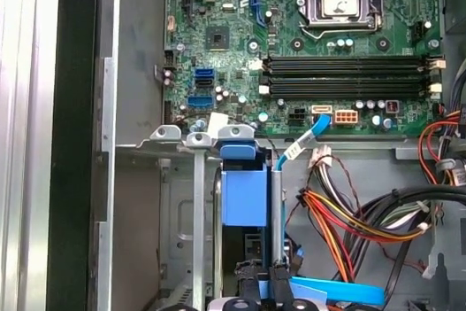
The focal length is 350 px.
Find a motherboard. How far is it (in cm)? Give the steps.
Position in the image: (294, 26)
Edges: (165, 32), (439, 32)
Apparent size = 439 - 165 = 274 px
Physical size ≈ 24.7 cm
Depth = focal length · physical size / apparent size = 350 · 24.7 / 274 = 31.6 cm
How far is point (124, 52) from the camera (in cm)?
23.7
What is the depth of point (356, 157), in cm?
31.3
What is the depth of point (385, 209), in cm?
26.1
